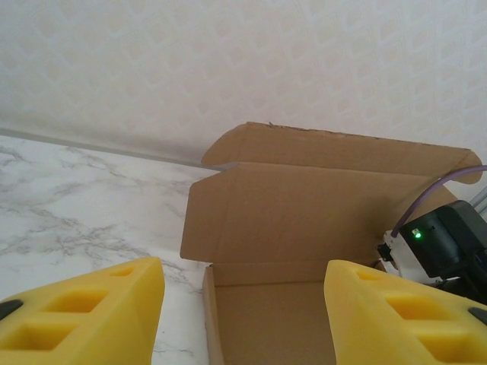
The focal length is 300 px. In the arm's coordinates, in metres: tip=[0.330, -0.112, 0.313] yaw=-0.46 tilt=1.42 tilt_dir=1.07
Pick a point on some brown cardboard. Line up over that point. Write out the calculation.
Brown cardboard: at (310, 198)
Where the gripper would land: below the picture
Gap right in the picture ≈ 0.111 m
Gap up in the picture ≈ 0.200 m
Picture right, in the arm's axes = (cos(yaw), sin(yaw)) = (cos(-0.46), sin(-0.46)) = (0.896, -0.444)
Picture up, in the arm's axes = (-sin(yaw), cos(yaw)) = (0.444, 0.896)
Move = gap right * picture right + gap up * picture up = 0.111 * (0.896, -0.444) + 0.200 * (0.444, 0.896) = (0.188, 0.130) m
Goal = tip + move = (0.330, -0.112) + (0.188, 0.130) = (0.518, 0.018) m
Length of the move = sqrt(0.188^2 + 0.130^2) = 0.229 m
Lined up before the move (within 0.02 m)? 0.229 >= 0.02, so no
